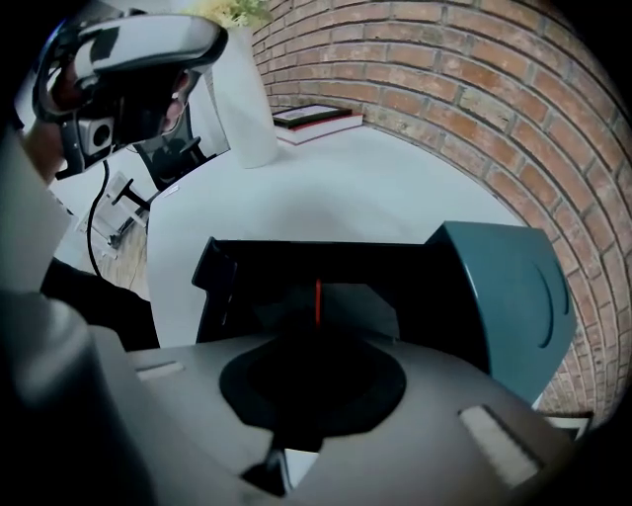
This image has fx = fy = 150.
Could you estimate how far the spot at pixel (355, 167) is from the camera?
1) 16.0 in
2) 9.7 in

2)

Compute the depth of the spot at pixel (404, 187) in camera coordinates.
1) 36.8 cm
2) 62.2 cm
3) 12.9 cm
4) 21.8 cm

4)

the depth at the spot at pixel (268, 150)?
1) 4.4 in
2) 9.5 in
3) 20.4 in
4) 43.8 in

2)

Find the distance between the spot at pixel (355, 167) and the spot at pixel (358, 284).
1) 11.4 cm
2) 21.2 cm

2)

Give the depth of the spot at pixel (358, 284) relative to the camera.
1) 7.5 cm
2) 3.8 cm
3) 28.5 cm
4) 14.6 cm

4)

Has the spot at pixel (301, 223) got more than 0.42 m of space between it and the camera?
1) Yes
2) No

2)

